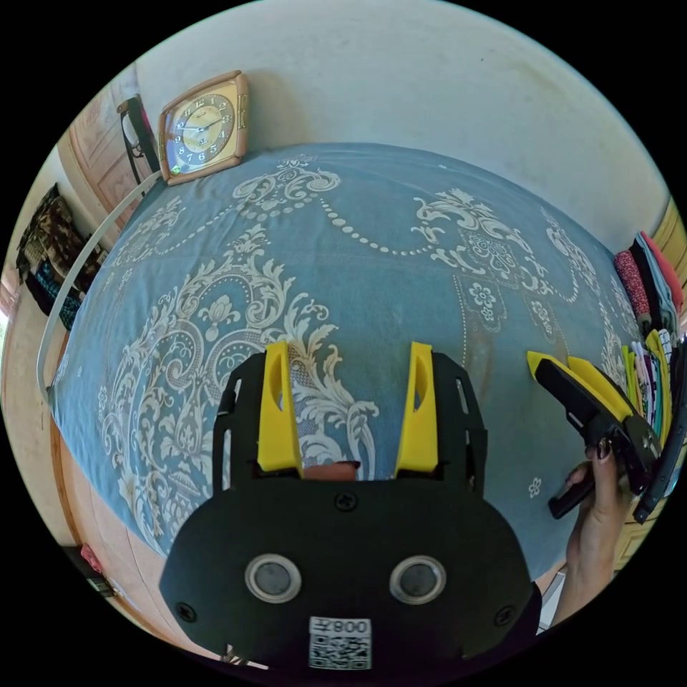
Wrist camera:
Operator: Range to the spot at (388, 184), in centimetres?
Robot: approx. 38.2 cm
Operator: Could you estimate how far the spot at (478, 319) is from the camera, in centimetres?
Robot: approx. 25.3 cm
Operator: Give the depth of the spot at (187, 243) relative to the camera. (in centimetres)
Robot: approx. 32.9 cm
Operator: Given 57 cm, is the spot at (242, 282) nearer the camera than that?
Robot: yes
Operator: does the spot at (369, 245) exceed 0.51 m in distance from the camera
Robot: no
